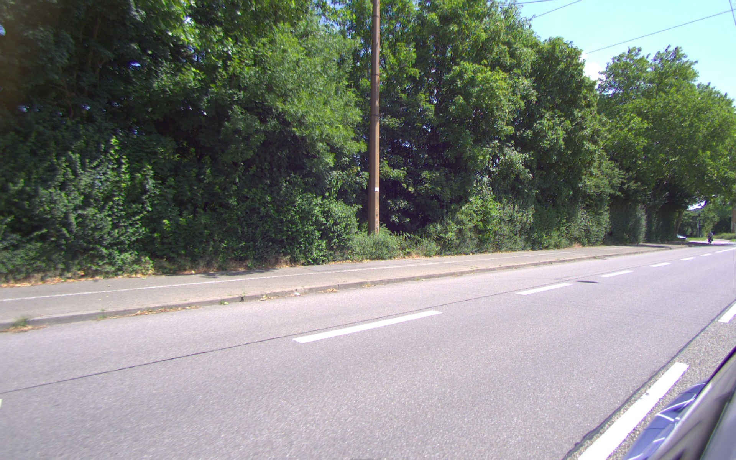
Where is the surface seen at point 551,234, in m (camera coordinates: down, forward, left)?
(0.55, 25.05, -12.40)

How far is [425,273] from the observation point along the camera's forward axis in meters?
12.0

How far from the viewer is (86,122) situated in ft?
31.7

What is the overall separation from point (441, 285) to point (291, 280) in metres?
4.00

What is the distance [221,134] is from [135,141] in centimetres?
224

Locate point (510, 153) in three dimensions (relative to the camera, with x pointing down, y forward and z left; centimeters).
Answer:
(-388, 2136, -829)

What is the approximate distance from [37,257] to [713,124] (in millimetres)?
47104

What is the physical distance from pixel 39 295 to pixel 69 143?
12.5 feet

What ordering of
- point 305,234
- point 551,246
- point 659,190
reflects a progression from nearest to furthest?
point 305,234
point 551,246
point 659,190

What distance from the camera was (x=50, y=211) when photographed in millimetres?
8805

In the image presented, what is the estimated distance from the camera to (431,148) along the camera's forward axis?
70.2 feet

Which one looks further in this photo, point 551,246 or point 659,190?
point 659,190

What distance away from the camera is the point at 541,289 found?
9.55 metres

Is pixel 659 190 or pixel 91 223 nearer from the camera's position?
pixel 91 223

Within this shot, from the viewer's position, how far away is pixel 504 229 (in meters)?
21.2

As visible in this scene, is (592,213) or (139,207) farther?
(592,213)

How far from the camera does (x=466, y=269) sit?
43.7 feet

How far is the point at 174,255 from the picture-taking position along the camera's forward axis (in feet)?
35.0

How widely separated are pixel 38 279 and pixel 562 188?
86.7 ft

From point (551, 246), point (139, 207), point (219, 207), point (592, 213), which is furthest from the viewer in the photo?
point (592, 213)

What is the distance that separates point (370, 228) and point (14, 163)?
11.1 meters

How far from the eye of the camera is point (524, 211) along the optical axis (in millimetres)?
22707

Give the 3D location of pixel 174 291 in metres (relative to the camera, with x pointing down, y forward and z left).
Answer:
(1.35, 8.14, 4.03)
